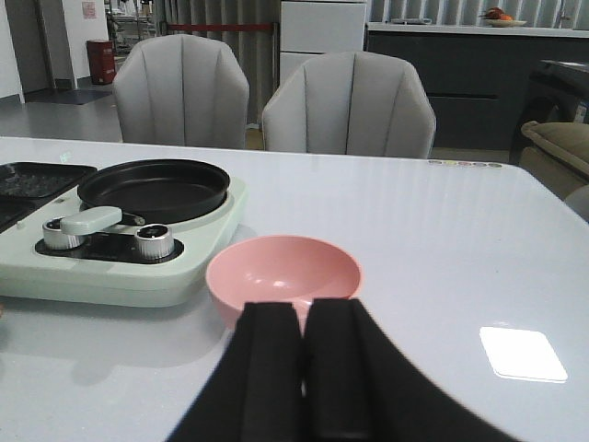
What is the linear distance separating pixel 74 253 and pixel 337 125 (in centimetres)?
104.5

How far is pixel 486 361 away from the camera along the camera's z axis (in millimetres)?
379

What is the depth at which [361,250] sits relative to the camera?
54.7 centimetres

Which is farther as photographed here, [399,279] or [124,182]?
[124,182]

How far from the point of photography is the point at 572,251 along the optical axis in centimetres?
56.1

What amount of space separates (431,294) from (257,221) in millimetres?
249

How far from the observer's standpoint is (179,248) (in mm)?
414

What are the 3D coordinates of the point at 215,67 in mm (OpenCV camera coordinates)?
(-291, -544, 1735)

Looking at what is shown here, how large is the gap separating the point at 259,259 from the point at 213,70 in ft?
4.765

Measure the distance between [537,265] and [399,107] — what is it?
2.671 ft

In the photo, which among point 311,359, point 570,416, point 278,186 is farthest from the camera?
point 278,186

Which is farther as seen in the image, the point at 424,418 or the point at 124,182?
the point at 124,182

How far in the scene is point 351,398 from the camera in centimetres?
8.2

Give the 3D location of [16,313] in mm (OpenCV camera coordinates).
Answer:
(-250, 94, 415)

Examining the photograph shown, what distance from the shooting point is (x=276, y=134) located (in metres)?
1.286

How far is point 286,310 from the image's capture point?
10.7 cm

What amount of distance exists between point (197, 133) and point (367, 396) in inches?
71.33

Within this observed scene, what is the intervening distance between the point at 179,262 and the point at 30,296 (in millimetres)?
133

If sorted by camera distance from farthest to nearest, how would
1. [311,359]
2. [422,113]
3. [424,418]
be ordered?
[422,113] > [311,359] > [424,418]

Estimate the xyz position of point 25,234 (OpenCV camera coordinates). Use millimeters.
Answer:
(-252, 23, 433)

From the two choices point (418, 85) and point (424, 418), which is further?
point (418, 85)

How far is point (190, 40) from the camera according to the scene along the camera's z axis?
69.76 inches

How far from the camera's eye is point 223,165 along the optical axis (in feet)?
2.697
